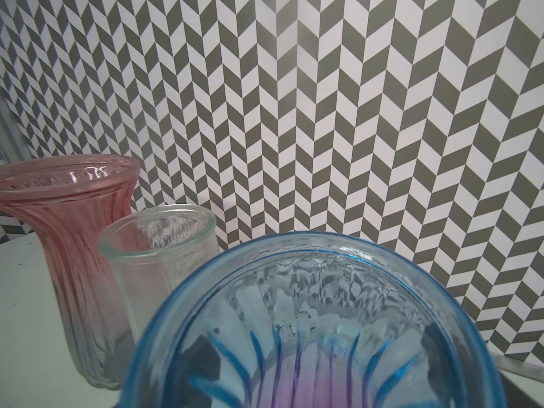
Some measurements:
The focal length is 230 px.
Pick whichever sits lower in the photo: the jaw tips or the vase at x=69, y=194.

the jaw tips

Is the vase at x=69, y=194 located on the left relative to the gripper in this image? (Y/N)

Y

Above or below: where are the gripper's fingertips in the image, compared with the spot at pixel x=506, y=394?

above

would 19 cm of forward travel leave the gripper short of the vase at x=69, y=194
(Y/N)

N

